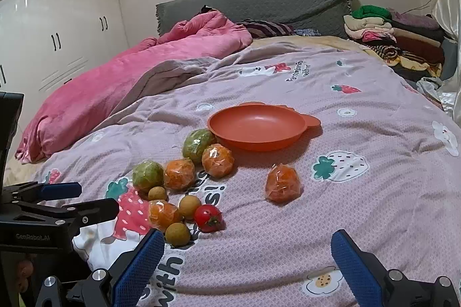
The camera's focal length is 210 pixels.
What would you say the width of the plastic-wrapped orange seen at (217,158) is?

Probably around 0.042 metres.

